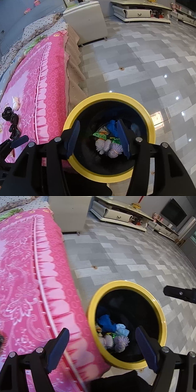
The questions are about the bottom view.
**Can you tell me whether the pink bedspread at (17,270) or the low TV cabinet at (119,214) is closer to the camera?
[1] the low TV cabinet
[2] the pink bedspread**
[2]

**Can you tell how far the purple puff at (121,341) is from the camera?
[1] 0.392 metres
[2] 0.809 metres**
[1]

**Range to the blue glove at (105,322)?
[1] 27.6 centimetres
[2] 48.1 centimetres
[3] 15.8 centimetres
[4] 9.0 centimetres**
[2]

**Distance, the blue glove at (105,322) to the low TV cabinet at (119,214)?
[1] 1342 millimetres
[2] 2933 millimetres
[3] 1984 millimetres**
[3]

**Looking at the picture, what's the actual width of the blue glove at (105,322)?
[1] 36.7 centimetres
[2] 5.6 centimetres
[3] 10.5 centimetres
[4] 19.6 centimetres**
[2]

